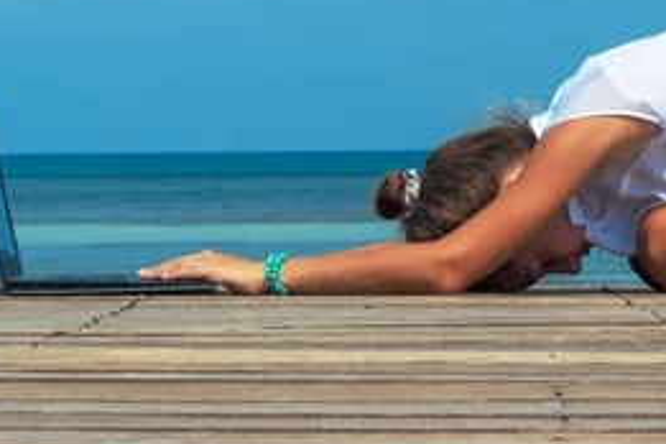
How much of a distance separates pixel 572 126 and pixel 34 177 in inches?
1871

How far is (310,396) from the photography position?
8.82 ft

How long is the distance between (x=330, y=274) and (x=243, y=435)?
2.10 meters

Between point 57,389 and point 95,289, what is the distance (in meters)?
1.92

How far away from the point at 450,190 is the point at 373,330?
75 cm

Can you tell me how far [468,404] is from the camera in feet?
8.46

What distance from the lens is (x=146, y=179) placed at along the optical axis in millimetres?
45176

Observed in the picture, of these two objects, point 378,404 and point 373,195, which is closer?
point 378,404

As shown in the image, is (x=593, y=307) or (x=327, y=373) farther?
(x=593, y=307)

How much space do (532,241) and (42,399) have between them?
5.89ft

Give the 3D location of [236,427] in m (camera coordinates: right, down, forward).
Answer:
(-0.12, 0.25, 2.41)

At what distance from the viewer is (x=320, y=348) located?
329 centimetres

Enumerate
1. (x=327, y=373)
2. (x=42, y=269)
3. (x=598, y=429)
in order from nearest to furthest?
(x=598, y=429) < (x=327, y=373) < (x=42, y=269)

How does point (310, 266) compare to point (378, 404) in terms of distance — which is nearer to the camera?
point (378, 404)

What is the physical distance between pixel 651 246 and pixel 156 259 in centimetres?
1028

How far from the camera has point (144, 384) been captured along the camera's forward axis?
287cm

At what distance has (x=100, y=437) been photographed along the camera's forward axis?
233 centimetres

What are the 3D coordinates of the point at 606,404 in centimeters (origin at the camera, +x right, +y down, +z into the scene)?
(36, 24, 256)

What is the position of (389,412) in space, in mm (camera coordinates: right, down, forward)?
(73, 246, 2514)

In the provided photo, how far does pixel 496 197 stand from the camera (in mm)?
4206

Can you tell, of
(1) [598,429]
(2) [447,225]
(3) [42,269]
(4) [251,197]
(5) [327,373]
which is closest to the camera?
(1) [598,429]

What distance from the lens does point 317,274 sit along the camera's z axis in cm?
444

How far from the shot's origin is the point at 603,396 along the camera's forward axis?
2.64 m
